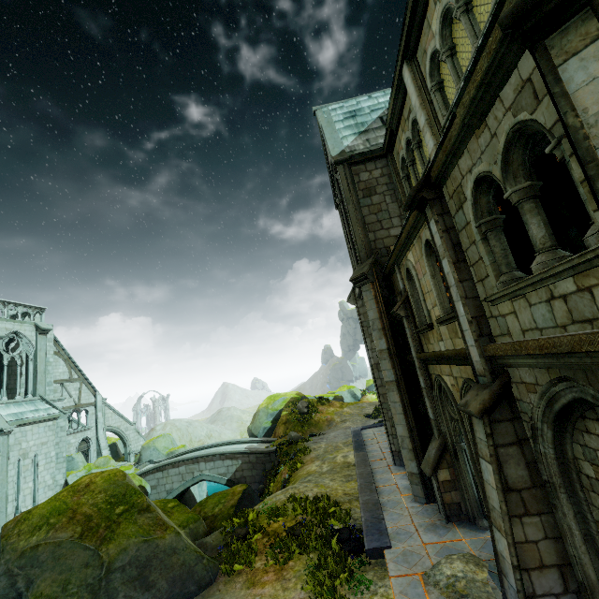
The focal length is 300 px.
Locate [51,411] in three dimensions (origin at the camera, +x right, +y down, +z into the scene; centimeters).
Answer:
(-1693, 762, 2041)

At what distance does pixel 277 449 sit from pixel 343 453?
7.01 meters

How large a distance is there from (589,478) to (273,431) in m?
26.0

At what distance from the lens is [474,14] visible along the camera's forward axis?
21.1 ft

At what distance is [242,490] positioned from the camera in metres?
13.9

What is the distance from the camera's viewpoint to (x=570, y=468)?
4.42 metres

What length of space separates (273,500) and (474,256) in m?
12.4

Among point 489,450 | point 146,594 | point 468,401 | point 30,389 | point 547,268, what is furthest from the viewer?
point 30,389

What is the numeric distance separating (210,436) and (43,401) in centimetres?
4650

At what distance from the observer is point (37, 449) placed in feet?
62.7

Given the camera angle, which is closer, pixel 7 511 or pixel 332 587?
pixel 332 587

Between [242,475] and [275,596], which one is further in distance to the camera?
[242,475]

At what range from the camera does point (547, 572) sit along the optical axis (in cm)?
450

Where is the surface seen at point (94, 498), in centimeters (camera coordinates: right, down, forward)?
(-679, 660, 994)

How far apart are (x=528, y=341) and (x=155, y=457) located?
106 ft

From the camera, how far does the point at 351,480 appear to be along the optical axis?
547 inches

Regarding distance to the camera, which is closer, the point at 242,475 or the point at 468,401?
the point at 468,401

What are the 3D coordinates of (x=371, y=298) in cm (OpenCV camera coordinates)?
(291, -6, 1216)

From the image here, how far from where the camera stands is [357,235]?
519 inches

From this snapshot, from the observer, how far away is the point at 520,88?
137 inches

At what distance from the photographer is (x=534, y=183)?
394cm

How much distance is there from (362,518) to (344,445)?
10723 mm

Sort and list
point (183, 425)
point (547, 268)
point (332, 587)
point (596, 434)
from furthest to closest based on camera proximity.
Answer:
point (183, 425)
point (332, 587)
point (596, 434)
point (547, 268)
